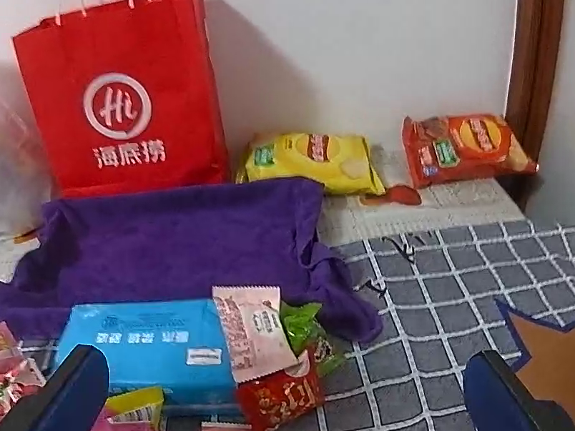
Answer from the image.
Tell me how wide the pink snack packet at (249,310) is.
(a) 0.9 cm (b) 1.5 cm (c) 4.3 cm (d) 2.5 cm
c
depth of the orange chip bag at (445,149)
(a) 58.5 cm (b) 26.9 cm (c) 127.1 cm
a
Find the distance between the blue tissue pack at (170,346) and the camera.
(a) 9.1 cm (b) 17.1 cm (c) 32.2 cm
c
